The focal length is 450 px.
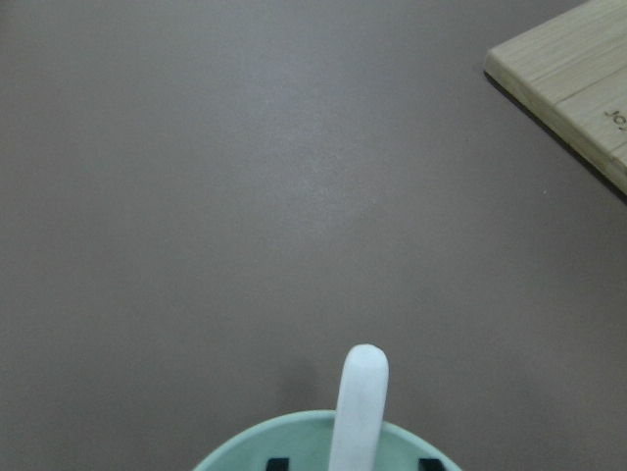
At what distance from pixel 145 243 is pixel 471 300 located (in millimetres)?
195

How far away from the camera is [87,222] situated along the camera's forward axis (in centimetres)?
29.2

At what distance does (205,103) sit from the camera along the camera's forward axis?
334mm

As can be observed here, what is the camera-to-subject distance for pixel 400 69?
333 millimetres

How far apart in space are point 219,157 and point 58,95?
154mm

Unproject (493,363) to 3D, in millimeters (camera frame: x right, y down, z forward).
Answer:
(90, 65, 227)

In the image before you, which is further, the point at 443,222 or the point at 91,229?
the point at 91,229

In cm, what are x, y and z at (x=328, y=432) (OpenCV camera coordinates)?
(0.5, 7.7, 17.7)

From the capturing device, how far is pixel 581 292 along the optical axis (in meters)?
0.240

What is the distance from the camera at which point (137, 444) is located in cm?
22.5

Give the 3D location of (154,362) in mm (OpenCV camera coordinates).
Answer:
(-86, 69, 243)

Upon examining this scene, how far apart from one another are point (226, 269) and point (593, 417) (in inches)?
7.92

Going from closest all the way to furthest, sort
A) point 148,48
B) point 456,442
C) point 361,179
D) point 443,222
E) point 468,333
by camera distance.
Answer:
1. point 456,442
2. point 468,333
3. point 443,222
4. point 361,179
5. point 148,48

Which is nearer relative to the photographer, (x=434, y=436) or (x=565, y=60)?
(x=434, y=436)

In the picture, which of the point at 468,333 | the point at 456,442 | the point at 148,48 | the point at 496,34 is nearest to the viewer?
the point at 456,442

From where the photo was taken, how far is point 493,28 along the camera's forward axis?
13.55 inches

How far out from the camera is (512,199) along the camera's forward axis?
0.889ft

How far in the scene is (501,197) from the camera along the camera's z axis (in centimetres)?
27.3

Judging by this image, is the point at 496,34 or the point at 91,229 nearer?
the point at 91,229

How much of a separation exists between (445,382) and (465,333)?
2.8cm

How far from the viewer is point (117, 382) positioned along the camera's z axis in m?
0.240

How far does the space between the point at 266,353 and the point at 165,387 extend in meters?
0.056

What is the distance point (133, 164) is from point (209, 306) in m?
0.123
